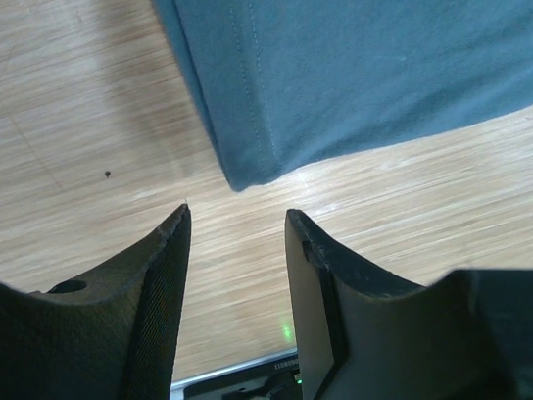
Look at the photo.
Estimate the straight-line distance from the gripper tips to the blue-grey cloth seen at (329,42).
Answer: approx 70 millimetres
